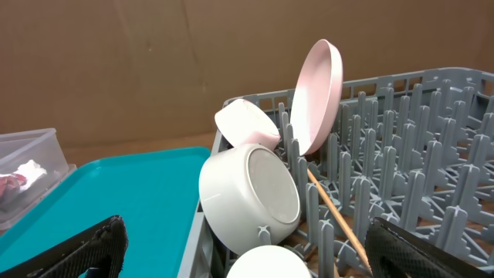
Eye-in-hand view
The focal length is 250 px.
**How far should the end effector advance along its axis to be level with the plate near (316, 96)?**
34.4 centimeters

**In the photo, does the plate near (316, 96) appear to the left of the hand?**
No

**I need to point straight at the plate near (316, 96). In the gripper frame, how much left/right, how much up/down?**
Right: 11.9 centimeters and down: 4.2 centimeters

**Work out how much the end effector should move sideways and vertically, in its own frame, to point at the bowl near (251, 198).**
Right: 0.5 centimeters and down: 6.5 centimeters

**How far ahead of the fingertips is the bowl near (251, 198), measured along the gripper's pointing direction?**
10.2 centimeters

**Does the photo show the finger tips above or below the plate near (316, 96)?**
Below

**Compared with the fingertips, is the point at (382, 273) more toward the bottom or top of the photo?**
Bottom

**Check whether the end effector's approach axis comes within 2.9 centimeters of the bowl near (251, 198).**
No

